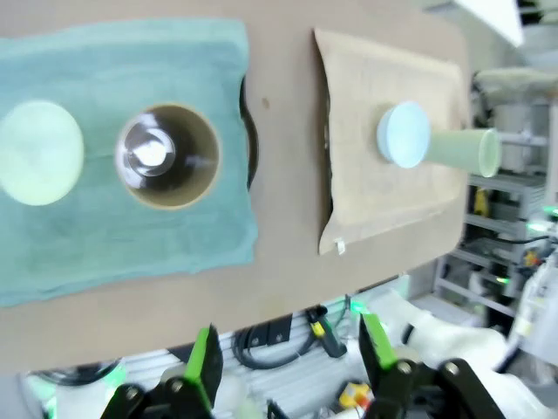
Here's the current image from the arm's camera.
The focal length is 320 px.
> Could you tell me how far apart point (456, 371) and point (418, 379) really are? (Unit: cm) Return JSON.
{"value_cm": 1.3}
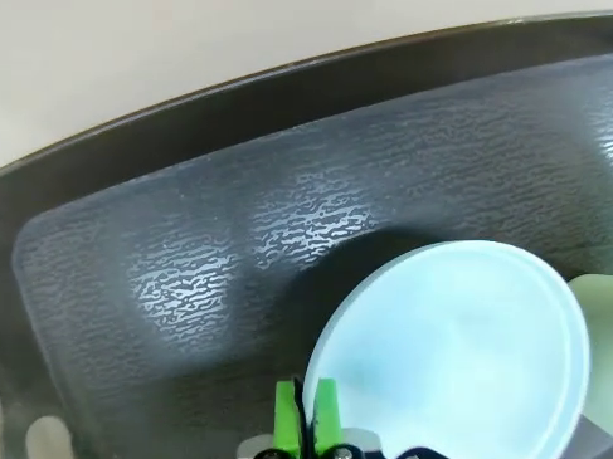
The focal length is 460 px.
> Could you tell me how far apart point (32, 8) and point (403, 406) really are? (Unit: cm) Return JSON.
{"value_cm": 21.9}
